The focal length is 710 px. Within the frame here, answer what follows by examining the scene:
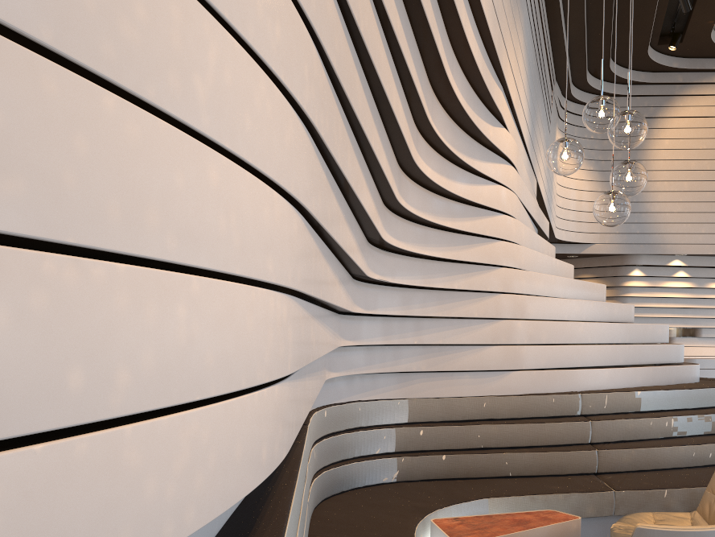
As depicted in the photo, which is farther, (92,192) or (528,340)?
(528,340)

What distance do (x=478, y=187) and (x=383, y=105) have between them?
2047 mm

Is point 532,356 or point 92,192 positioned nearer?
point 92,192

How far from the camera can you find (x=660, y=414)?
5397 mm

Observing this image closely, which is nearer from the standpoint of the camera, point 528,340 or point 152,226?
point 152,226

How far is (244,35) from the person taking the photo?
44.3 inches

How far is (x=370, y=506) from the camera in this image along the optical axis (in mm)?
3825

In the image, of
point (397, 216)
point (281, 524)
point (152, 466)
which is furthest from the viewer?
point (397, 216)

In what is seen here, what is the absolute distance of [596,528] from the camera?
437 cm

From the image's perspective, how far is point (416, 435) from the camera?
4540 mm

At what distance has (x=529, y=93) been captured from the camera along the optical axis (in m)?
6.21

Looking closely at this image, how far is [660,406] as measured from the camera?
553cm

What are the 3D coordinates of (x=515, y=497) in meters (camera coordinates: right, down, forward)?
(0.96, 1.38, 4.17)

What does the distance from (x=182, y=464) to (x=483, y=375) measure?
413cm

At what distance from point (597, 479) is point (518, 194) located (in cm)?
211

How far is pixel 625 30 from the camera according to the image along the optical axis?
10.9m

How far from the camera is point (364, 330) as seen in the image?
13.6 feet

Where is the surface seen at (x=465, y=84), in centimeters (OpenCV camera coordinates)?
(57, -96, 386)

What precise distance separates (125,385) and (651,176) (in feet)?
42.7

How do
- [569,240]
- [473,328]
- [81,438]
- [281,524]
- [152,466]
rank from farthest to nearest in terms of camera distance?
[569,240]
[473,328]
[281,524]
[152,466]
[81,438]

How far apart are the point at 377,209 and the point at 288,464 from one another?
130 centimetres

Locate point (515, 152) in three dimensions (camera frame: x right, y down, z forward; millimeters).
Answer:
(1111, -808, 5128)

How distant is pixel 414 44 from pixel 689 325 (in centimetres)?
1207
